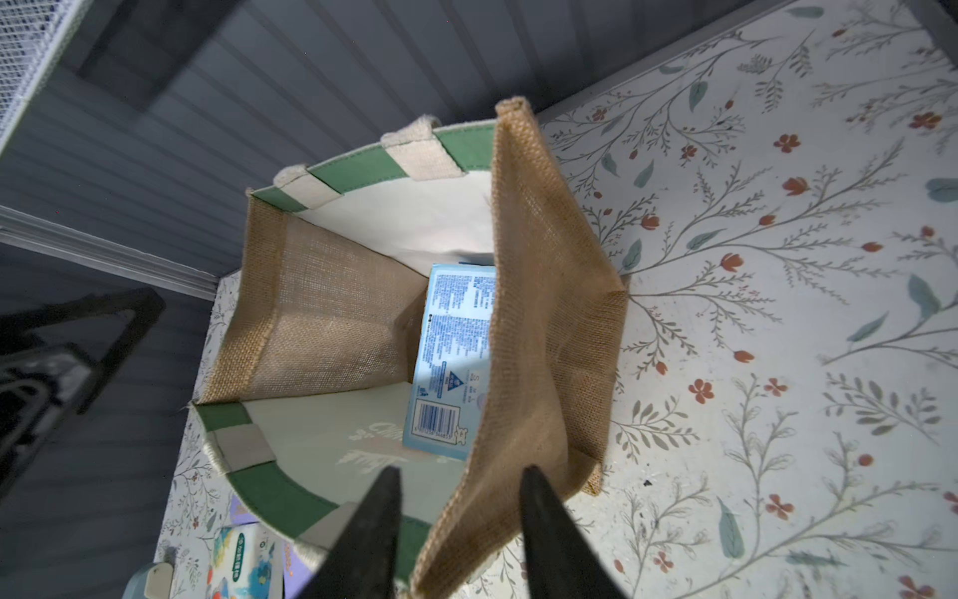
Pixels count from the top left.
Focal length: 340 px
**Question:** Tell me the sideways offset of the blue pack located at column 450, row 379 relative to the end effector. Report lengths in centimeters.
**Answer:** 1.2 cm to the left

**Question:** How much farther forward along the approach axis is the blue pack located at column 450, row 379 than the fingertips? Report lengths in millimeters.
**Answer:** 134 mm

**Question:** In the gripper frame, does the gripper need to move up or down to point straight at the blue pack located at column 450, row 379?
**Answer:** down

